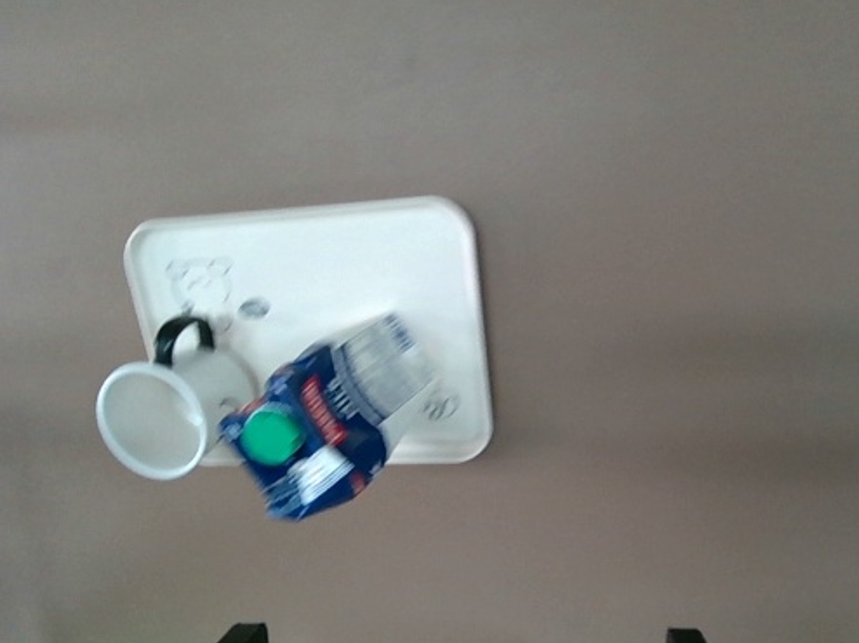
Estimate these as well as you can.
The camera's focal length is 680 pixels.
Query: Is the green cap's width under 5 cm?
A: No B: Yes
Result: B
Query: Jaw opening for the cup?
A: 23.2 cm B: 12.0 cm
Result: B
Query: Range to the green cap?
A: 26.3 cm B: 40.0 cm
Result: B
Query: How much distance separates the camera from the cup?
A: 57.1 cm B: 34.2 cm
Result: A
